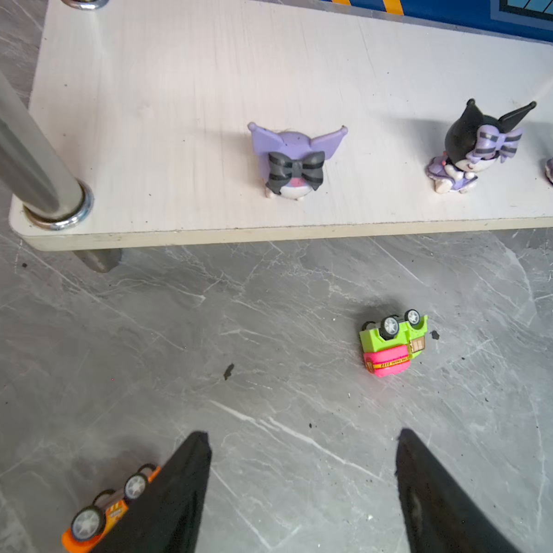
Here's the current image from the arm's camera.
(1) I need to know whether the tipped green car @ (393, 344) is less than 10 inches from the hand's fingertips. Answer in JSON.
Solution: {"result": true}
